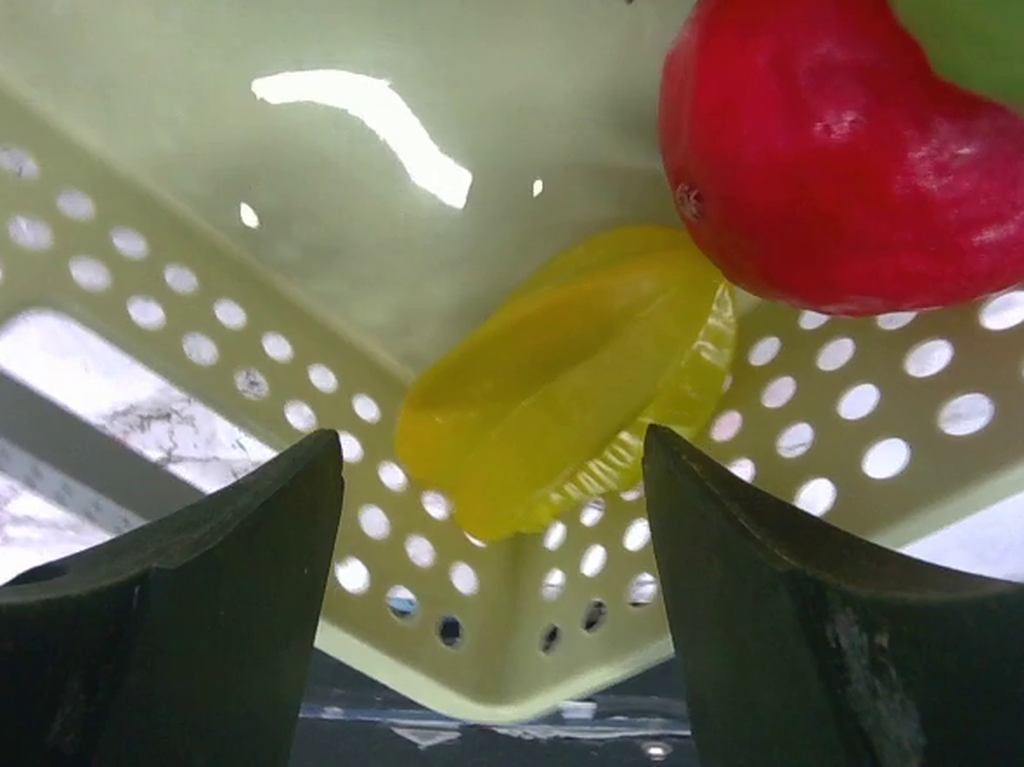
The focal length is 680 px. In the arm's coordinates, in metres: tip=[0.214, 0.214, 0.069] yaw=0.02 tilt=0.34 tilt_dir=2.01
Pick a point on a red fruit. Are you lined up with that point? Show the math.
Red fruit: pixel (844, 182)
Spot straight below the gripper: (502, 405)
Gap right in the picture ≈ 0.055 m
Gap up in the picture ≈ 0.065 m
Picture right, in the arm's axes = (cos(yaw), sin(yaw)) = (cos(0.02), sin(0.02)) = (1.000, 0.020)
Picture up, in the arm's axes = (-sin(yaw), cos(yaw)) = (-0.020, 1.000)
Move = gap right · picture right + gap up · picture up = 0.055 · (1.000, 0.020) + 0.065 · (-0.020, 1.000) = (0.054, 0.066) m
Target = tip + move = (0.214, 0.214) + (0.054, 0.066) = (0.268, 0.280) m
Length of the move = √(0.054² + 0.066²) = 0.085 m
Lined up (within 0.02 m)? 0.085 ≥ 0.02, so no
